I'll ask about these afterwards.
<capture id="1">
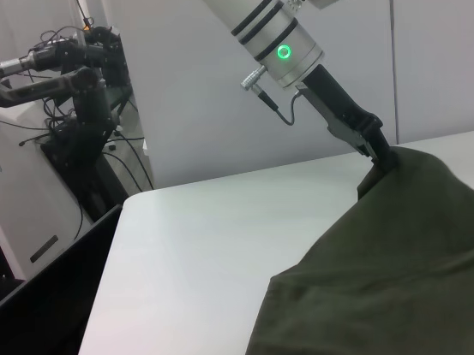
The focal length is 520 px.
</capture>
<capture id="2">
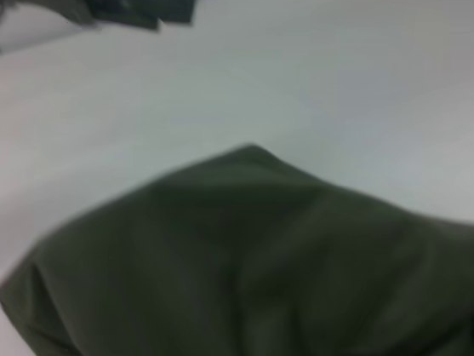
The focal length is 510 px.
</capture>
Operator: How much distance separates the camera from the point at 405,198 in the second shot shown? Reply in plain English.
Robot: Maybe 39.8cm.
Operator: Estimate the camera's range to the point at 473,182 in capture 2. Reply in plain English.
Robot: The point at 473,182 in capture 2 sits about 40.9cm away.
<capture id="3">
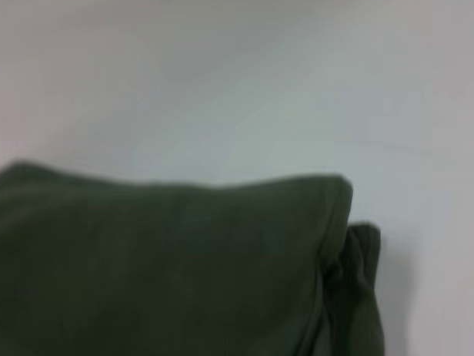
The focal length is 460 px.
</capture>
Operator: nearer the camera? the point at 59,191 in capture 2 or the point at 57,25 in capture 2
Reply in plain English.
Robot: I'd say the point at 59,191 in capture 2.
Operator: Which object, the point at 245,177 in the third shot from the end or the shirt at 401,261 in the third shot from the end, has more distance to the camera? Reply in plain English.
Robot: Looks like the point at 245,177 in the third shot from the end.
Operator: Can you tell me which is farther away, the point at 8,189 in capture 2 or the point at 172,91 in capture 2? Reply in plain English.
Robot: Farther: the point at 172,91 in capture 2
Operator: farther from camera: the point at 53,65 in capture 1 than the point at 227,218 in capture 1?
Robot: Yes
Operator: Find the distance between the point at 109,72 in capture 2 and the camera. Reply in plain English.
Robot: Approximately 71.6cm.
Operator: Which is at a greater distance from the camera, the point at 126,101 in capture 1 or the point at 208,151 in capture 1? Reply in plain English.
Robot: It's the point at 126,101 in capture 1.
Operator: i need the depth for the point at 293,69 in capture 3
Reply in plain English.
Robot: Around 53.4cm.
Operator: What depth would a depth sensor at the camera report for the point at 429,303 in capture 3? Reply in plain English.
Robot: Depth: 25.3cm.
